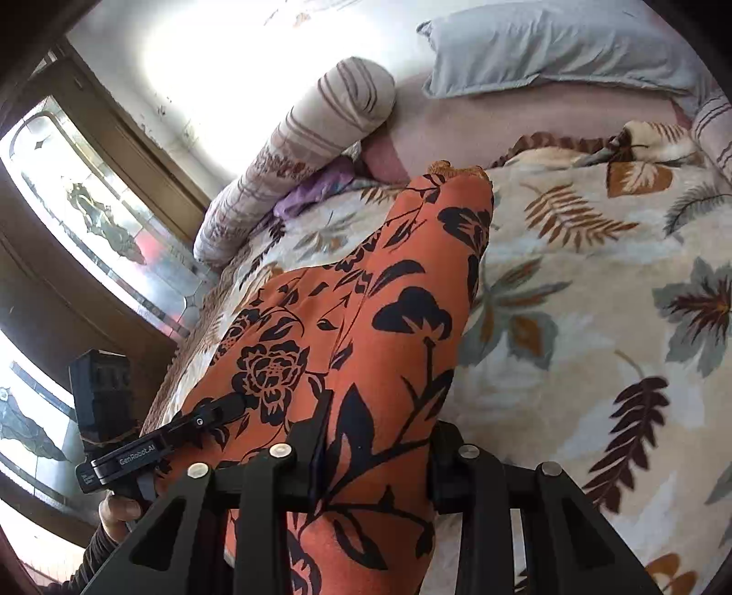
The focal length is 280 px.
Query: What distance is the purple garment seen at (316, 192) from the camera at, in cm?
Result: 56.6 cm
Query: What distance is the surface at (312, 461) from the camera at, in cm?
Result: 7.7 cm
Query: What distance is the surface at (210, 446) from the camera at, in cm?
Result: 16.5 cm
Query: What distance is the surface at (552, 118) from the camera at, in cm?
Result: 30.8 cm
Query: What distance is the surface at (444, 489) from the camera at, in cm?
Result: 6.9 cm
Query: What distance is the surface at (570, 387) from the camera at, in cm?
Result: 19.3 cm
